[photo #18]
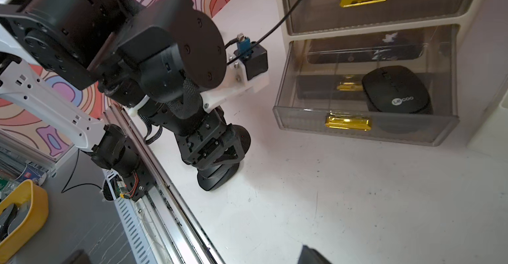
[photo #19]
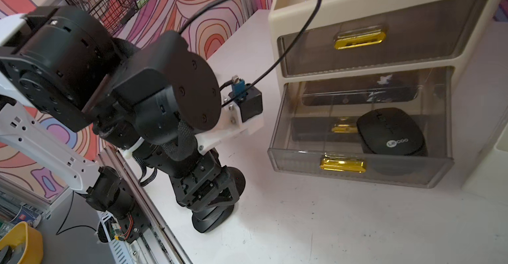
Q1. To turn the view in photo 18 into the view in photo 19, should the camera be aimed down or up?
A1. up

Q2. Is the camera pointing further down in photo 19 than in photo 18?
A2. no

